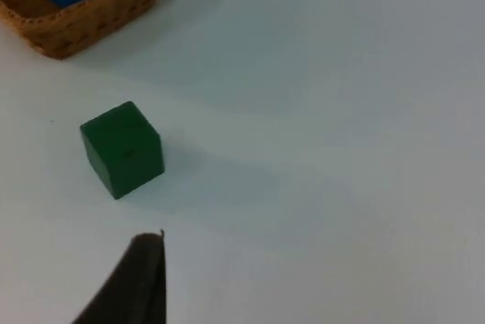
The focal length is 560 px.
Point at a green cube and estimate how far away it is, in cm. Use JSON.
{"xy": [123, 144], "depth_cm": 43.4}
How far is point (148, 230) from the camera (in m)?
0.441
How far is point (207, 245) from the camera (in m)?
0.430
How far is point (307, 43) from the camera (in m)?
0.573
